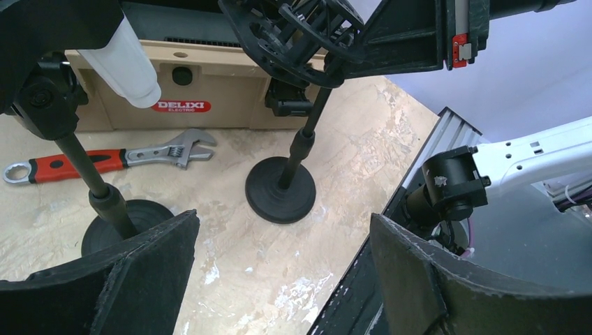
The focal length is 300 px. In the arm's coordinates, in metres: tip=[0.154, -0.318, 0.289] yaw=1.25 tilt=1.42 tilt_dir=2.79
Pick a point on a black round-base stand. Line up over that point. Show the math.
Black round-base stand: pixel (282, 205)
Where the gripper would land: (238, 306)
Gap right in the image ≈ 0.047 m
Gap up in the image ≈ 0.137 m
Image right, in the arm's axes = (cos(yaw), sin(yaw)) = (cos(1.25), sin(1.25)) = (0.315, 0.949)
Image up, in the arm's axes = (-sin(yaw), cos(yaw)) = (-0.949, 0.315)
Move = gap right × image right + gap up × image up = 0.047 × (0.315, 0.949) + 0.137 × (-0.949, 0.315) = (-0.115, 0.088) m
New position = tip + move = (0.154, -0.318) + (-0.115, 0.088) = (0.039, -0.230) m
Length of the move = √((-0.115)² + 0.088²) = 0.145 m
Lined up before moving (within 0.02 m)? 0.145 ≥ 0.02, so no
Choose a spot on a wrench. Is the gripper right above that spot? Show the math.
Wrench: pixel (46, 169)
Where the gripper would land: (238, 306)
Gap right in the image ≈ -0.260 m
Gap up in the image ≈ 0.144 m
Image right, in the arm's axes = (cos(yaw), sin(yaw)) = (cos(1.25), sin(1.25)) = (0.315, 0.949)
Image up, in the arm's axes = (-sin(yaw), cos(yaw)) = (-0.949, 0.315)
Move = gap right × image right + gap up × image up = -0.260 × (0.315, 0.949) + 0.144 × (-0.949, 0.315) = (-0.219, -0.201) m
New position = tip + move = (0.154, -0.318) + (-0.219, -0.201) = (-0.065, -0.519) m
Length of the move = √((-0.219)² + (-0.201)²) = 0.297 m
Lined up (within 0.02 m)? 0.297 ≥ 0.02, so no
